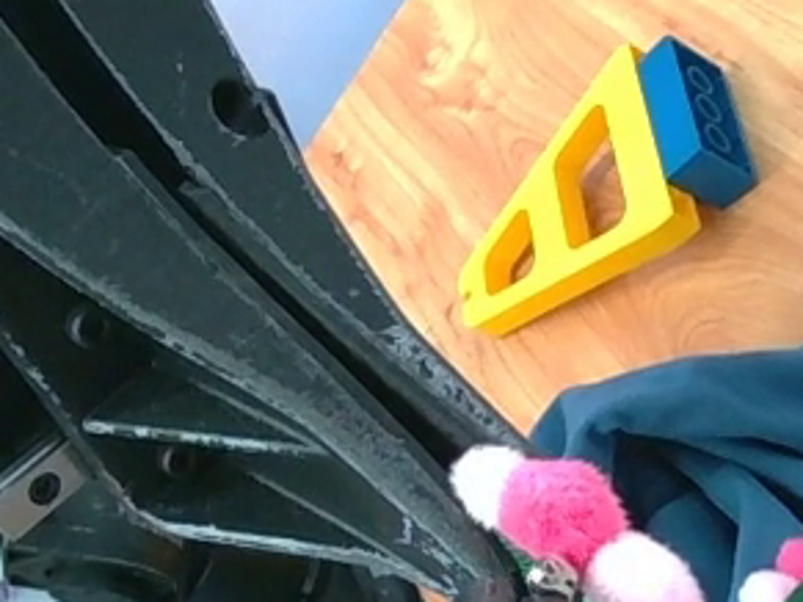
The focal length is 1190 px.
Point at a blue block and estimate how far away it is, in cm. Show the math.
Position in the image: (691, 106)
Endpoints: (670, 36), (720, 205)
Size in the image = √((720 - 670)² + (205 - 36)²) = 176 px
Actual size ≈ 7.0 cm
Depth = focal length × actual size / size in the image = 1190 × 7.0 / 176 = 47.3 cm
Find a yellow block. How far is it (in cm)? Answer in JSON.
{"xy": [544, 236], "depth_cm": 49.2}
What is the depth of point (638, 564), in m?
0.145
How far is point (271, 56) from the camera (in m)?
0.728
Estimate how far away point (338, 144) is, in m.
0.688
